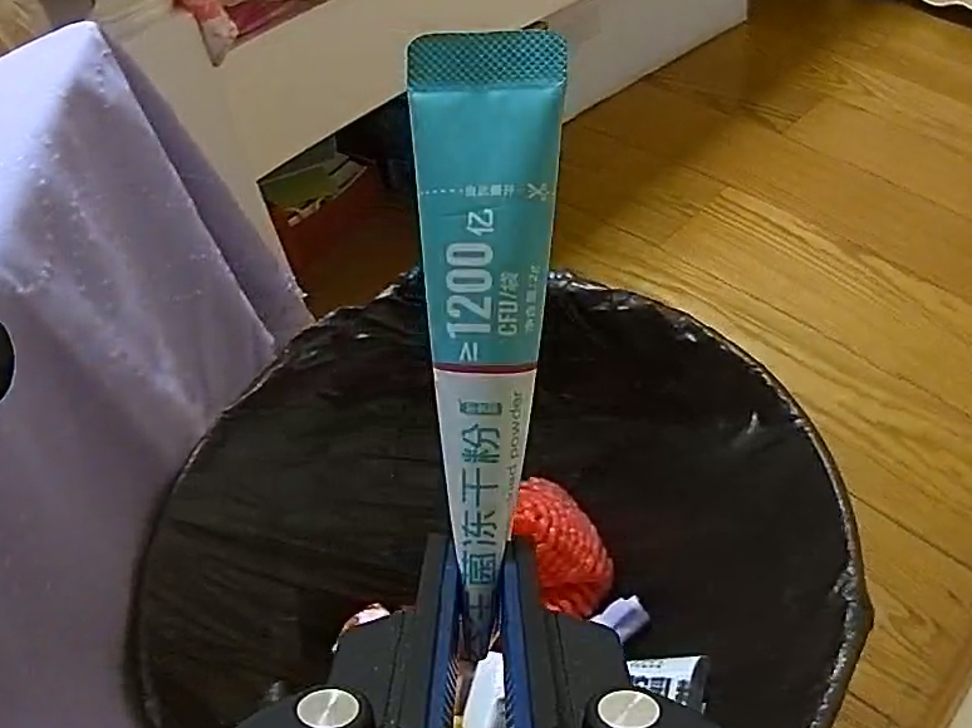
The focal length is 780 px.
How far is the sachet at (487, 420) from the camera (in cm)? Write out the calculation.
Actual size ≈ 9.0 cm
Opposite edges: (487, 30), (487, 634)
Apparent size = 634 - 30 = 604 px
Distance = focal length × actual size / apparent size = 780 × 9.0 / 604 = 11.6 cm
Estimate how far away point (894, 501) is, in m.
0.749
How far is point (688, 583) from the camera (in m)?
0.297
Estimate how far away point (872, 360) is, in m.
0.876
